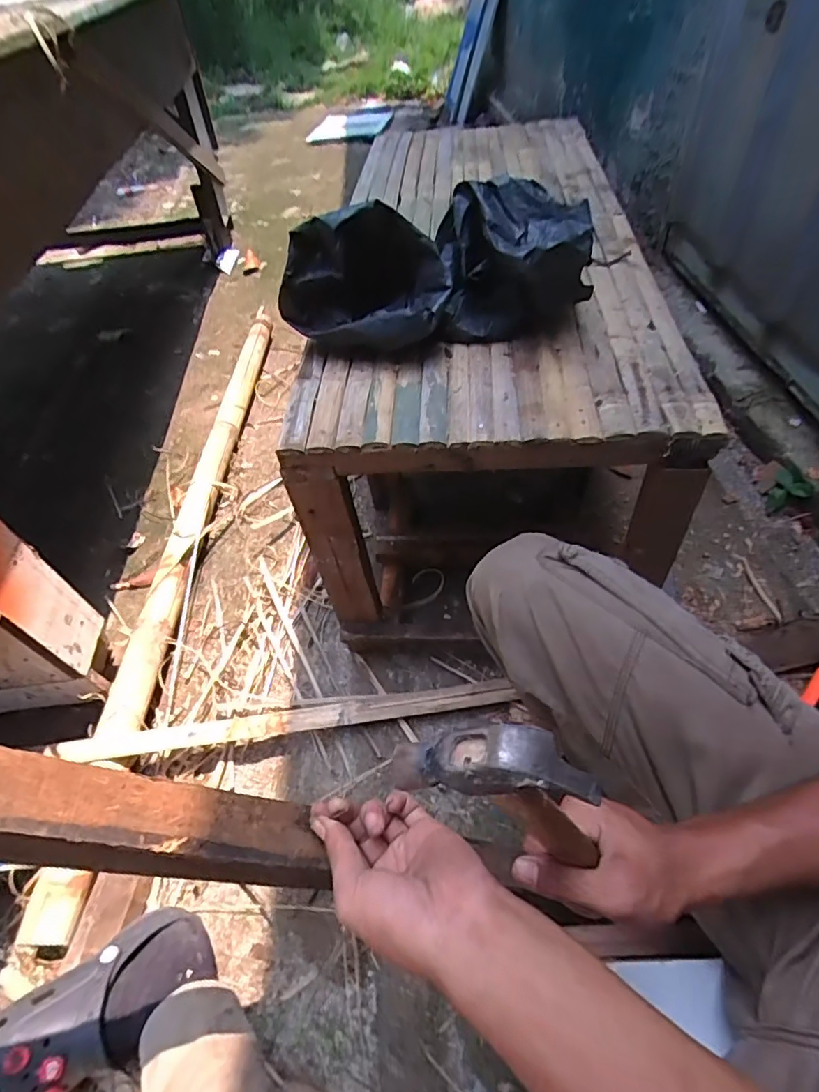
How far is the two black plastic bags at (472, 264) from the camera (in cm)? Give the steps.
Endpoints: (281, 283), (593, 250)
Actual span ≈ 37.0 cm
Span in the image = √((593 − 281)² + (283 − 250)²) = 314 px
Focal length ≈ 530 px
Distance from the camera = focal length × actual span ÷ span in the image = 530 × 37.0 ÷ 314 = 62.5 cm
